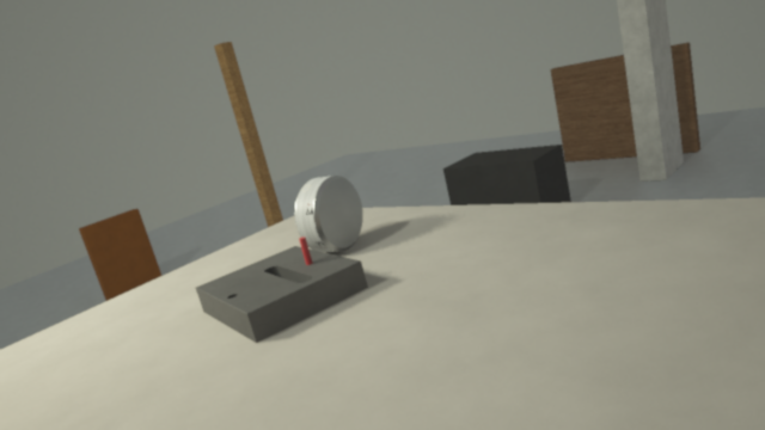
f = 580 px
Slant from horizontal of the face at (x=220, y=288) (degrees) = 0
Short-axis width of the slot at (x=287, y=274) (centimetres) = 1.5
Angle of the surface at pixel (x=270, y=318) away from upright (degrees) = 0
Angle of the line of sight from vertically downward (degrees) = 76
